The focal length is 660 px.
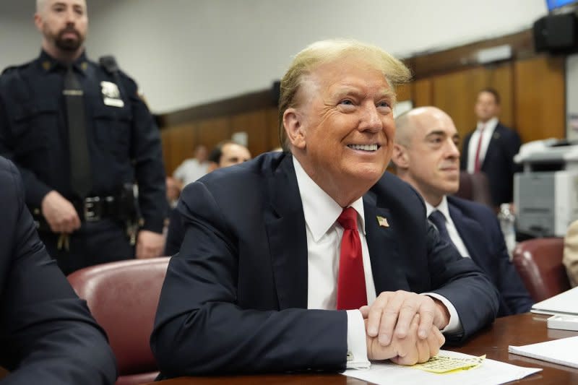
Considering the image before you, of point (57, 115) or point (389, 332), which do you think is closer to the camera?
point (389, 332)

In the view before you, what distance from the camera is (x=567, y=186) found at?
4.84m

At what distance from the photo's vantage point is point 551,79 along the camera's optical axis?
23.3 ft

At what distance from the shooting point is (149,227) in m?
3.15

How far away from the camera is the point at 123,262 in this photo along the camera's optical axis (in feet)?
6.22

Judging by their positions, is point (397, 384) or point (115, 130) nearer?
point (397, 384)

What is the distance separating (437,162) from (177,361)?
202 centimetres

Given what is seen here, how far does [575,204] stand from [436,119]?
7.48ft

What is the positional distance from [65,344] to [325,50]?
902mm

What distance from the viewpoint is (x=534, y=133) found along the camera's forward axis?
7270 millimetres

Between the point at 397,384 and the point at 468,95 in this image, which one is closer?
the point at 397,384

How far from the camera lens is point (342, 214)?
1.64 meters

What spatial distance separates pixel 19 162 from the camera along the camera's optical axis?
9.71 ft

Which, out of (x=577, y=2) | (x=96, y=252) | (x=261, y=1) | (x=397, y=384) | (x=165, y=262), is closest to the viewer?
(x=397, y=384)

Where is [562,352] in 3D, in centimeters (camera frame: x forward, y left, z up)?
(126, -53, -31)

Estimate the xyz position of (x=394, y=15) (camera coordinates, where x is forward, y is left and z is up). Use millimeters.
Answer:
(8289, -1330, 2240)

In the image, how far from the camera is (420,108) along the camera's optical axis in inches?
129

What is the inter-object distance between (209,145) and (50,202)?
9303 millimetres

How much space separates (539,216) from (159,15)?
8.98 m

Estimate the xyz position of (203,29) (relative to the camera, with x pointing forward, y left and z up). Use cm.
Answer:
(1136, 148, 282)

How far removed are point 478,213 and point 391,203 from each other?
46.0 inches

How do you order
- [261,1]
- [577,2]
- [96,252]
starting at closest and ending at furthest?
[96,252]
[577,2]
[261,1]

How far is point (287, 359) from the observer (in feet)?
4.07
